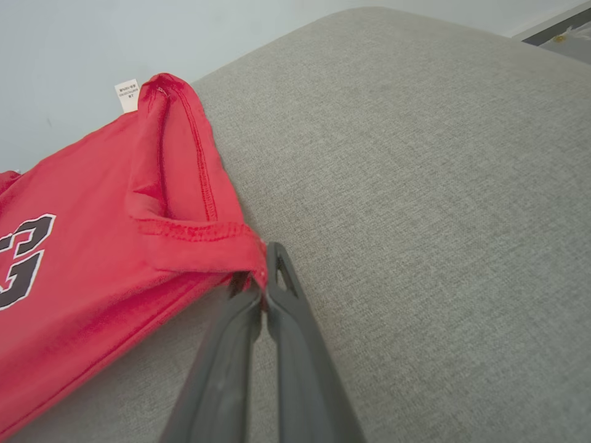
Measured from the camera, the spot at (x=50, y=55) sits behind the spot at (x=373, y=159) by 25.6 cm.
